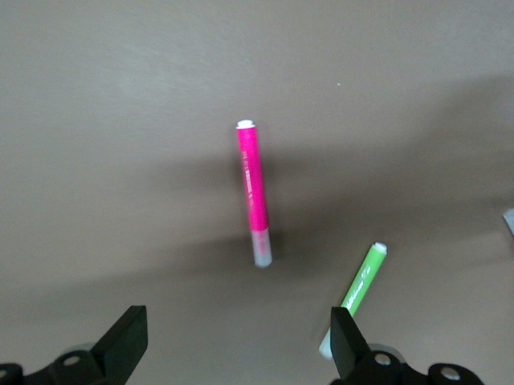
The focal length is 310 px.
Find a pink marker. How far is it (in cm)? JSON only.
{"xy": [253, 192], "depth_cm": 27.4}
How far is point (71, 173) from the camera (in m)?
0.260
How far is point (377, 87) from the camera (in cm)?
26.6
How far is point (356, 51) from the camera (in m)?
0.257
